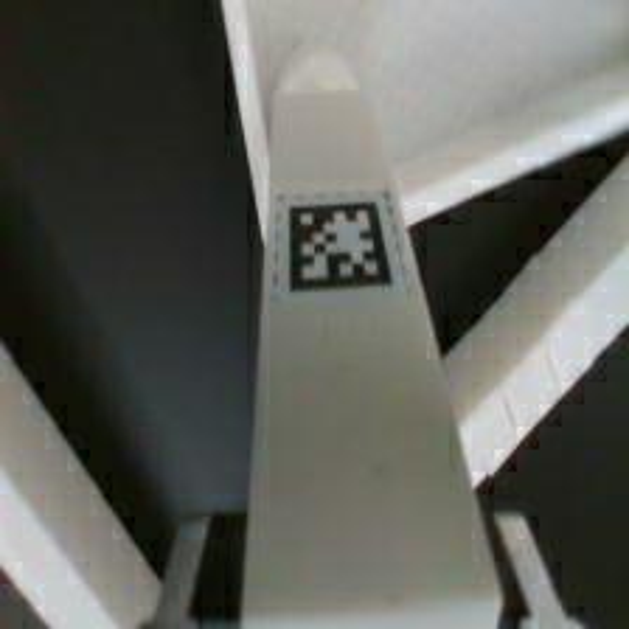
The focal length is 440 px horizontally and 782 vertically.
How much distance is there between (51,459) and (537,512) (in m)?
0.24

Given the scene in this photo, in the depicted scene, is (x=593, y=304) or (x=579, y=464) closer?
(x=593, y=304)

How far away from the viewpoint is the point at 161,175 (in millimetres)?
182

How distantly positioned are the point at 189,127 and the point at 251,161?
2.6cm

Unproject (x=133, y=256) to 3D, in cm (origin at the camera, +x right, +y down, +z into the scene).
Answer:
(-7.9, -1.3, 18.8)

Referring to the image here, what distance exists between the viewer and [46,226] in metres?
0.18

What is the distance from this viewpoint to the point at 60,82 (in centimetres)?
17.0

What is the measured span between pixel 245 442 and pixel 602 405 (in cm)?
18.5

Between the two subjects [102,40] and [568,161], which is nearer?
[102,40]

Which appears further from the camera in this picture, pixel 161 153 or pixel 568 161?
pixel 568 161

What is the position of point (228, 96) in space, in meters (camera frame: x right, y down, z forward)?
(-0.036, -0.048, 0.178)

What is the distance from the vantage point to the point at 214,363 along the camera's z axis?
0.669 ft

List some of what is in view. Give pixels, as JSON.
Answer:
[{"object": "held leg", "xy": [343, 366]}]

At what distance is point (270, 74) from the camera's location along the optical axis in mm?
176

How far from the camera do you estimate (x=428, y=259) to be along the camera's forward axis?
20.5 centimetres

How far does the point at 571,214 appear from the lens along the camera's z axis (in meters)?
0.21

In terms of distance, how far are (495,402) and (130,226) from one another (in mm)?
160

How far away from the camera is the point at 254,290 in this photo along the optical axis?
0.20 metres
